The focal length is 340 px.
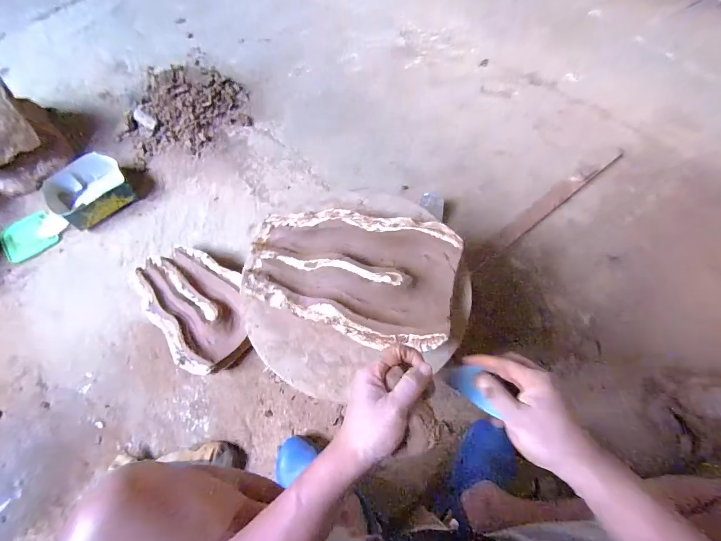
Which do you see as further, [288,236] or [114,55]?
[114,55]

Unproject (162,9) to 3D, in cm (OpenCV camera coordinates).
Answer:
(-84.2, -110.8, 146.7)

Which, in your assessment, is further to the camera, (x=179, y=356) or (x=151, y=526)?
(x=179, y=356)

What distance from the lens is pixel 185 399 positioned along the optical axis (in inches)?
30.57

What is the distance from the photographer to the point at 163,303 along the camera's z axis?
0.831 m

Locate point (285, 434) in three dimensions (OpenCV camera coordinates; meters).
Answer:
(-0.166, 0.365, 0.750)

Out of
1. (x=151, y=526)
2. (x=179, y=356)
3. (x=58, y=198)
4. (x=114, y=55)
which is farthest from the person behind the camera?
(x=114, y=55)

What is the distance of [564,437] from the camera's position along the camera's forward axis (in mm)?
329

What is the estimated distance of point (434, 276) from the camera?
575 millimetres

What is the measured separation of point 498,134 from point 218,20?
3.912 ft

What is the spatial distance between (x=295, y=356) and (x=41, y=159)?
1.025 m

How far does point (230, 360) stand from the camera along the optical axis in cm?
78.1

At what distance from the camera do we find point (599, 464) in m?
0.313

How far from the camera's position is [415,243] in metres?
0.584

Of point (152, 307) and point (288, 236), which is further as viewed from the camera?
point (152, 307)

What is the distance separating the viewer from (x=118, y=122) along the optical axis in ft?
3.790

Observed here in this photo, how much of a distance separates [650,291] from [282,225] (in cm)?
99.7

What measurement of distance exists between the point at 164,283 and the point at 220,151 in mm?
476

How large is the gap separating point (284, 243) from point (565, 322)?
2.344ft

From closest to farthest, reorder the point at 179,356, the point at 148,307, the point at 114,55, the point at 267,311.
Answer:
the point at 267,311
the point at 179,356
the point at 148,307
the point at 114,55

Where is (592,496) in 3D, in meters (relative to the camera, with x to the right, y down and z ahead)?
(0.212, 0.206, 0.309)

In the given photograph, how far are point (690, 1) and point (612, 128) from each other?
0.787 meters

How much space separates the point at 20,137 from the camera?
0.936 m
